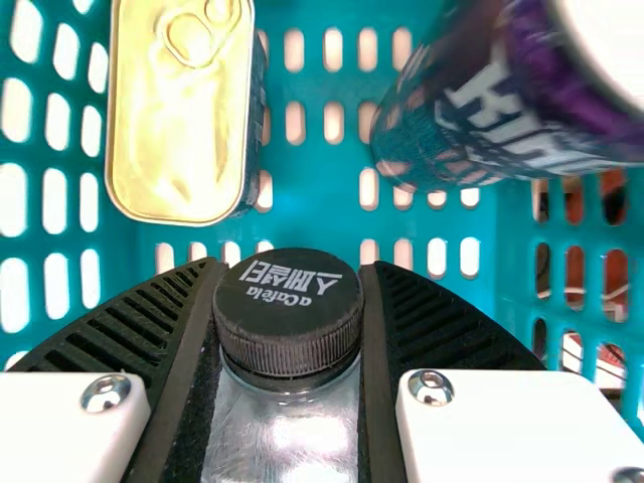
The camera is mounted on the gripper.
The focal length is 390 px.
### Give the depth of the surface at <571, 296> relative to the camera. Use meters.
0.16

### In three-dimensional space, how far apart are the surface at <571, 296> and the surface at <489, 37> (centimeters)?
14

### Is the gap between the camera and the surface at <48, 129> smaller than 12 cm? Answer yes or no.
No.

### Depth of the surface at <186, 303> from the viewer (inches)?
4

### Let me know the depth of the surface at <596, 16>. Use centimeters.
6

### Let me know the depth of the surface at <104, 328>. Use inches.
3

